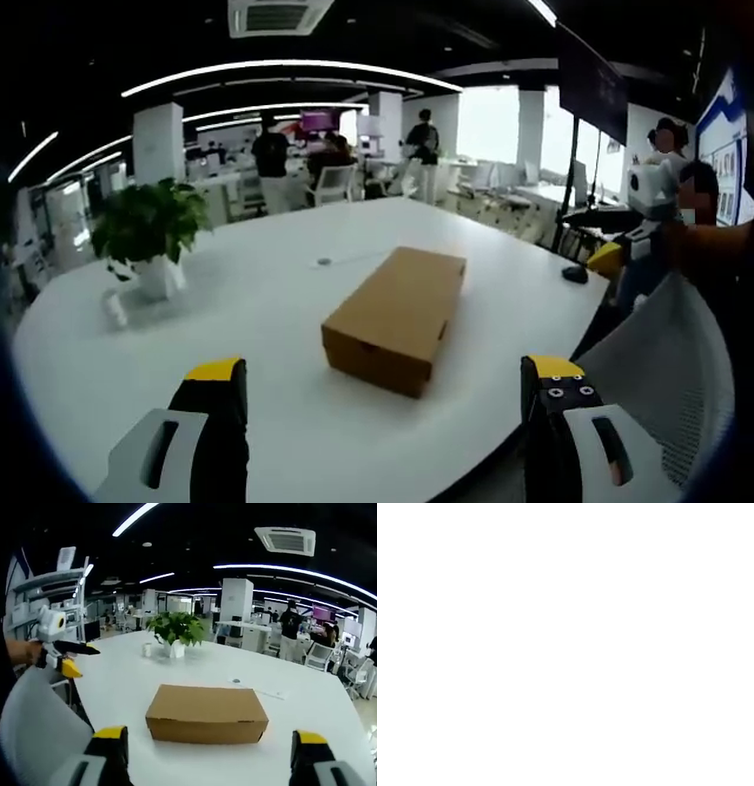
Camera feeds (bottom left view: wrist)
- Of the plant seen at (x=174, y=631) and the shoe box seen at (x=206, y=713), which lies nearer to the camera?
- The shoe box.
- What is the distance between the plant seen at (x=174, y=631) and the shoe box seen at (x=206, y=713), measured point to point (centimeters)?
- Roughly 61.4 centimeters.
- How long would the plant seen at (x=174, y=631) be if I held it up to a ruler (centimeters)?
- Roughly 34.6 centimeters.
